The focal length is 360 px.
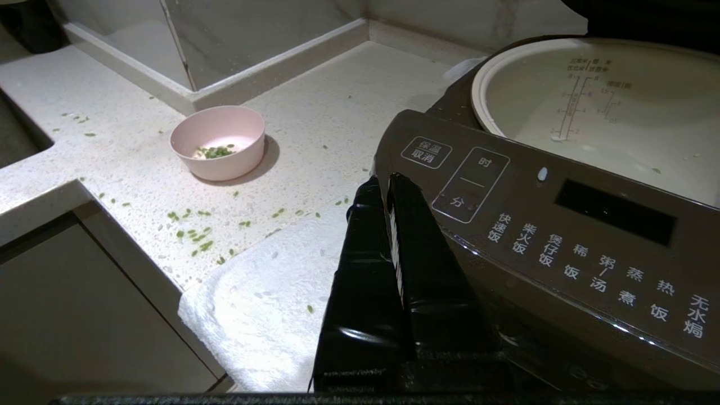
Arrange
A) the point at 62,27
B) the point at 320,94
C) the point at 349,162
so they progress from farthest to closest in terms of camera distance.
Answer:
the point at 62,27 → the point at 320,94 → the point at 349,162

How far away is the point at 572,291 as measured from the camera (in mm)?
128

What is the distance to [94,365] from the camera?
2.146 ft

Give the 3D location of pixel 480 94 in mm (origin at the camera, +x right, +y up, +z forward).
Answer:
(90, 84, 273)

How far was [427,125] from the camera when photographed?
0.198m

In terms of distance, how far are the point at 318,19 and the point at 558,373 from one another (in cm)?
66.6

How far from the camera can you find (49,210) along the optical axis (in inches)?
18.26

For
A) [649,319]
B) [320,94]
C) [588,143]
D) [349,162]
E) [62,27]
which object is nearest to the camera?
[649,319]

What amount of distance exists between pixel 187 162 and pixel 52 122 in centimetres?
30.5

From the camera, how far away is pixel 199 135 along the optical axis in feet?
1.627

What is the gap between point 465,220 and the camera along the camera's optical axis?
0.155 metres

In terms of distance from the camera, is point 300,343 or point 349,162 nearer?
point 300,343

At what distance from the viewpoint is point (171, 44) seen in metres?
0.493

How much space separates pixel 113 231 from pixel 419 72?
56.7cm

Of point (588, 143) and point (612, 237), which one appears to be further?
point (588, 143)

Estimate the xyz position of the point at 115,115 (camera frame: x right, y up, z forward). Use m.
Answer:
(-0.391, 0.145, 0.573)

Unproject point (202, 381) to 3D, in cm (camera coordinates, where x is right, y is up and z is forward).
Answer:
(-40.6, -44.8, 92.5)

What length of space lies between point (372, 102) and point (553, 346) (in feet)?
1.649

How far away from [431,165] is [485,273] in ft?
0.201

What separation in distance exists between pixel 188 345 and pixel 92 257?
1.174ft

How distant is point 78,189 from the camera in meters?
0.478

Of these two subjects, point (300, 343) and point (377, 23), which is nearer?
point (300, 343)

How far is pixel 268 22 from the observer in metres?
0.575
